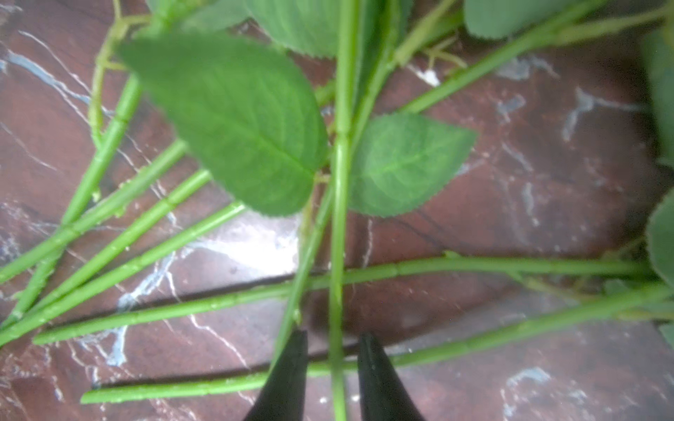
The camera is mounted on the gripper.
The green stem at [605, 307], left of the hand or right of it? Right
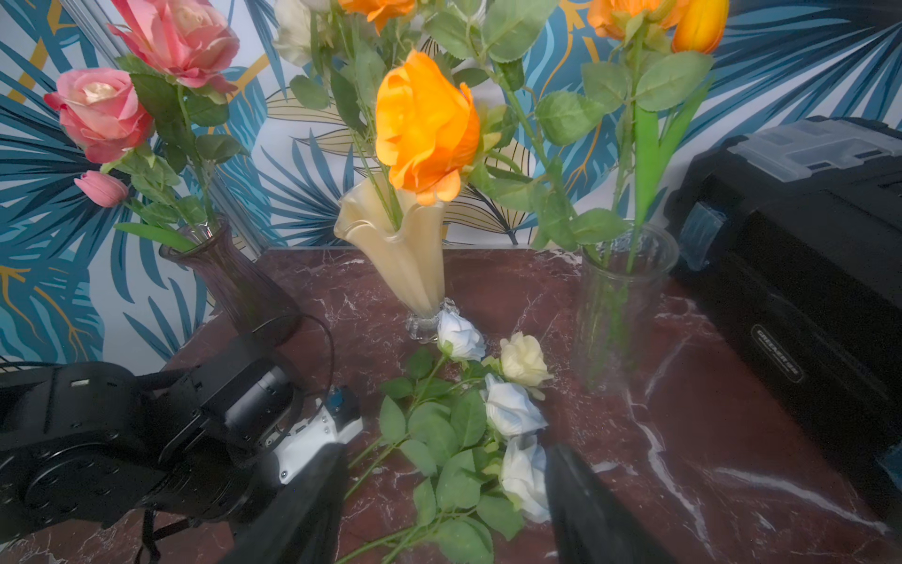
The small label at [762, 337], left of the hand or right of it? Right
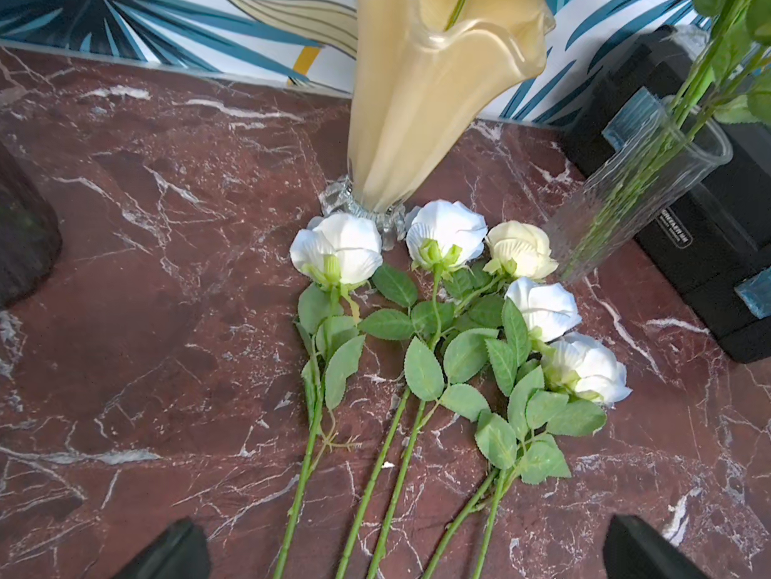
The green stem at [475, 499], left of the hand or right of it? Right
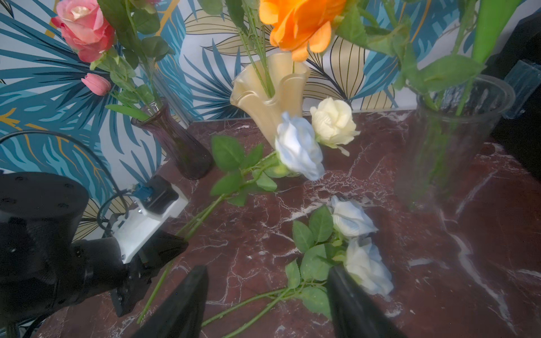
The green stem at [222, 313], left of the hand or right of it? Left
